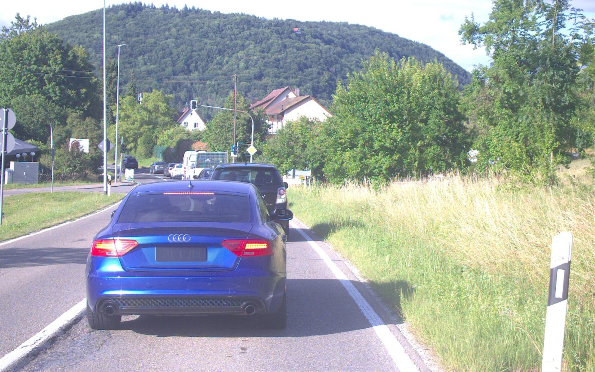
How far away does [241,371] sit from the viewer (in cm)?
795

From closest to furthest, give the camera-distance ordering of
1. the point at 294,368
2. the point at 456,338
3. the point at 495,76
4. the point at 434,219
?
the point at 294,368, the point at 456,338, the point at 434,219, the point at 495,76

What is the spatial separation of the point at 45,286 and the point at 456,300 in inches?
218

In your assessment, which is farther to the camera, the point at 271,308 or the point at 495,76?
the point at 495,76

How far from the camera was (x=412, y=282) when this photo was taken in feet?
42.1

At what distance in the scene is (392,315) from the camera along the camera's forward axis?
11056mm

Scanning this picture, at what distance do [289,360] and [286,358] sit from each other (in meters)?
0.11

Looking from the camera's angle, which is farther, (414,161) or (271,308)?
(414,161)

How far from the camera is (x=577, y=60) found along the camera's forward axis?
25817 millimetres

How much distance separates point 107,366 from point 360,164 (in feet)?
128

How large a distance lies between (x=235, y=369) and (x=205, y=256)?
54.5 inches

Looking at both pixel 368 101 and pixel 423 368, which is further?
pixel 368 101

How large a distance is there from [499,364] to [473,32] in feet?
120

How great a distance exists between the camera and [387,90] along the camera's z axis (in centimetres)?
4681

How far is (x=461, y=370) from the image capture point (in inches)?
305

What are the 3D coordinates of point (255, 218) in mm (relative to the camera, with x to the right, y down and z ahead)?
(-342, 310, 9094)

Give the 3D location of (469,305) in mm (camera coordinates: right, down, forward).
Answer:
(1662, 1171, 10138)

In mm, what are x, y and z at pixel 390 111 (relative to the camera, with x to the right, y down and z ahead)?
(4231, -3106, 47049)

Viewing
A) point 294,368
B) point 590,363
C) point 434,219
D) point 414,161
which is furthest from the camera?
point 414,161

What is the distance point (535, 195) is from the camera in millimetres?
20584

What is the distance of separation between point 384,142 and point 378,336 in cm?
3745

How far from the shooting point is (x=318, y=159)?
79425 millimetres

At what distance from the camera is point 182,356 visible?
8551 millimetres
